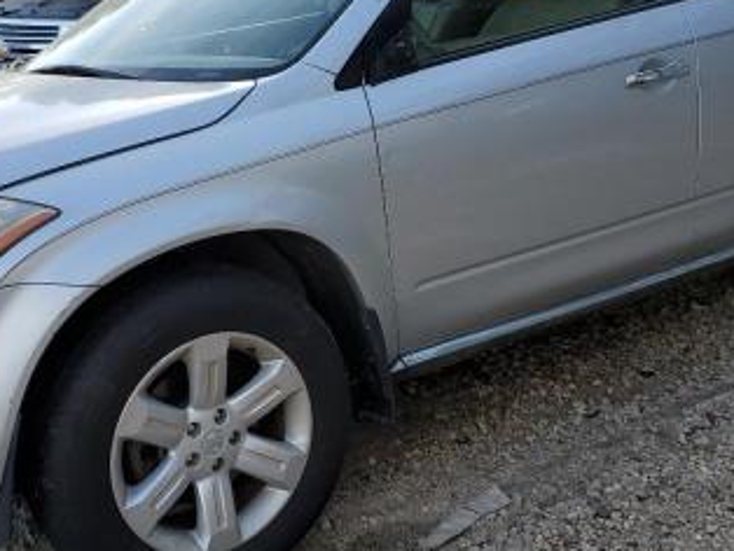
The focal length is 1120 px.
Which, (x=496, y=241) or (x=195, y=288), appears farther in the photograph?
(x=496, y=241)

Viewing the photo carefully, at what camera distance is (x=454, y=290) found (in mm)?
2983

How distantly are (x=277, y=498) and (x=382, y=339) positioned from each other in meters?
0.47

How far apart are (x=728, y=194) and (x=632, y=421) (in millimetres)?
767

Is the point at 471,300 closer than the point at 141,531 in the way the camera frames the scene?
No

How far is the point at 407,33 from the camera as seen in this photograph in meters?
2.88

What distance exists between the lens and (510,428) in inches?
136

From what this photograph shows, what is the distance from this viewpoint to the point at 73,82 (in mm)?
3051

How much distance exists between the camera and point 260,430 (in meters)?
2.72

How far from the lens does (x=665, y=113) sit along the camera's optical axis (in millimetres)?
3303

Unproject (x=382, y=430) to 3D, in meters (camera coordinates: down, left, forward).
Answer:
(0.48, -0.05, 3.53)

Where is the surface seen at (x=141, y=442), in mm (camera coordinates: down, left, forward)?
(371, 502, 2485)

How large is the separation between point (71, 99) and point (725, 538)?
1975 millimetres

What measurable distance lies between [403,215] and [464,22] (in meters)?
0.59

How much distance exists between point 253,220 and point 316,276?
321 millimetres

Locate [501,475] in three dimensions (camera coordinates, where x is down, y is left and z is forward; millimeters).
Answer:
(560, -375, 3201)

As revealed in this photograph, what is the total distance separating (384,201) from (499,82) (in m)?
0.48

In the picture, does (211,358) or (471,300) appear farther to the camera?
(471,300)

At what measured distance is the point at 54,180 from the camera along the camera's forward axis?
2379 millimetres

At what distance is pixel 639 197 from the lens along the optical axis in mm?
3306

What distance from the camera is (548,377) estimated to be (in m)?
3.78
